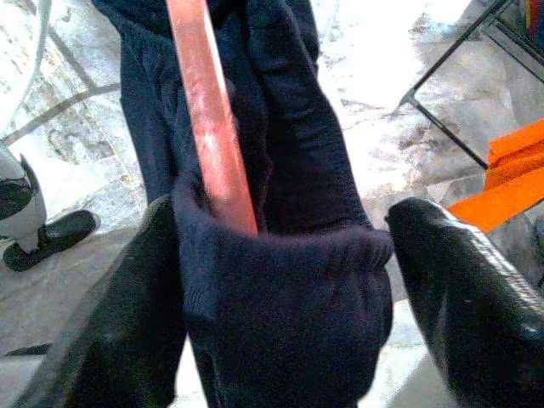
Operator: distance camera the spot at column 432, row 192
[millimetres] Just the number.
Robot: 999
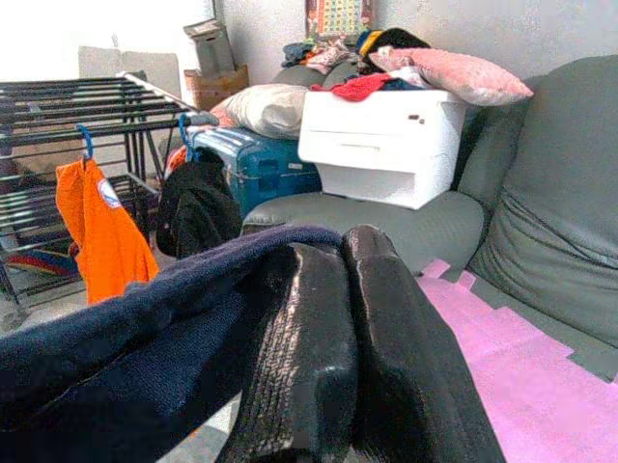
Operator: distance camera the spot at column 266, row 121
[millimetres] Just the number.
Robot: 1133
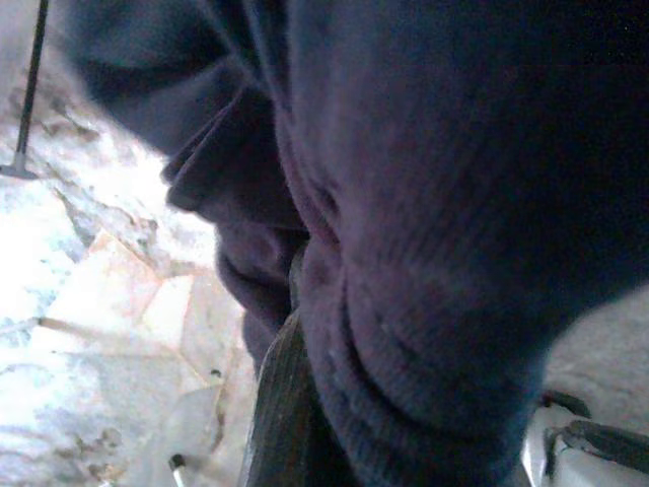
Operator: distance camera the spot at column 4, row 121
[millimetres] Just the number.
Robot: 920
